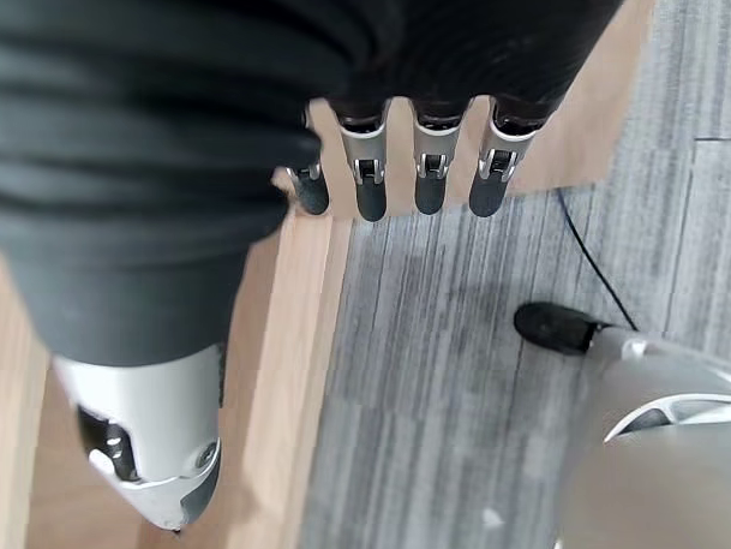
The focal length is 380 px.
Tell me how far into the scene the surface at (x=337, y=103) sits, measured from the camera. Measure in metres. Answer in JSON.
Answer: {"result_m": 0.085}
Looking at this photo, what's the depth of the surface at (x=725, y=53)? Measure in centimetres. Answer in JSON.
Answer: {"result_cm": 55.1}
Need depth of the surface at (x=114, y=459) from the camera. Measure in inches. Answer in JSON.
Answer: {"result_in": 2.8}
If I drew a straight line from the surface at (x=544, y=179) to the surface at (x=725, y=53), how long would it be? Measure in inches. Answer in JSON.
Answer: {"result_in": 12.3}
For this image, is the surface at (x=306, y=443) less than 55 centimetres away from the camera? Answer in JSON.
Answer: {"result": false}
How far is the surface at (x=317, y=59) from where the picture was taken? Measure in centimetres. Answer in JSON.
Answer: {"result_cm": 5.4}
